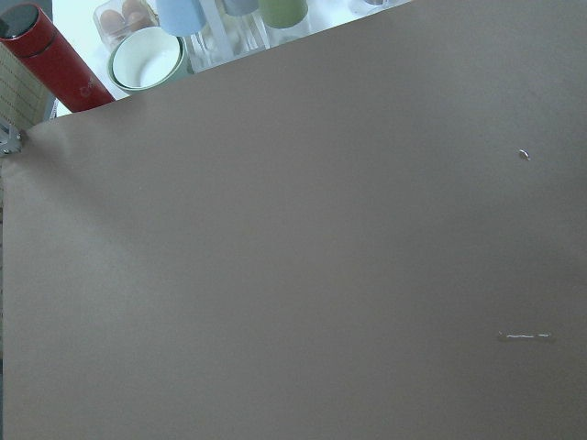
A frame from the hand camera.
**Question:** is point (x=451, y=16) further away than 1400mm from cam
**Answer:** no

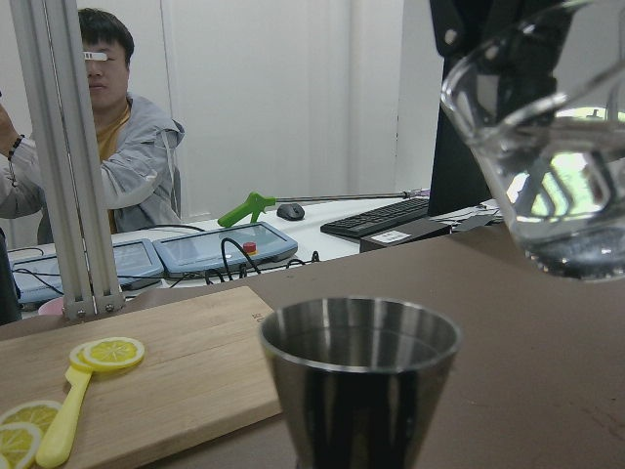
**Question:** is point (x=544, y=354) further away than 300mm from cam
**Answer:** yes

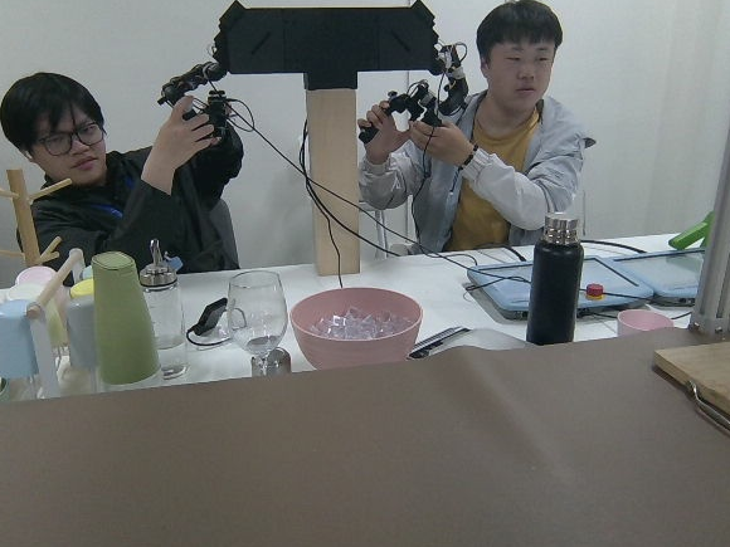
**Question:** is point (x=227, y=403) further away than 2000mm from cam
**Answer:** no

